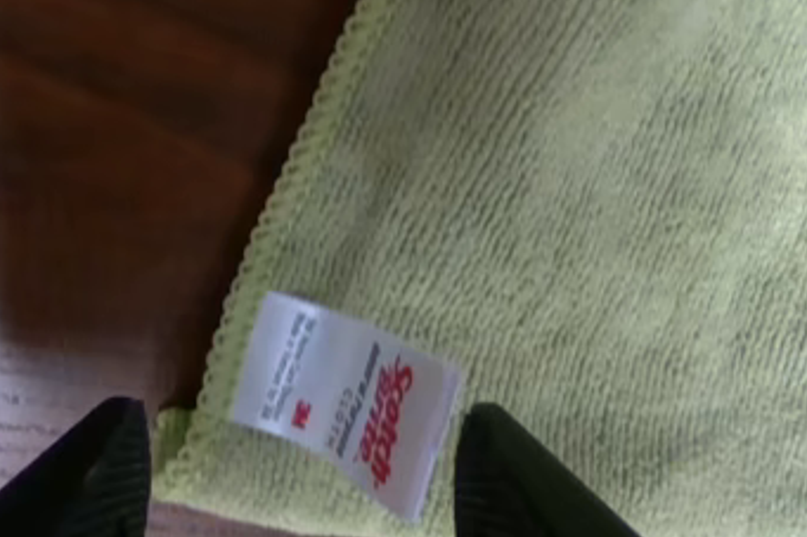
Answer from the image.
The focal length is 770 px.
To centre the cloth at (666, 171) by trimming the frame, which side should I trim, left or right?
left
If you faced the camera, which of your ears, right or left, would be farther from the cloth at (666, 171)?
right
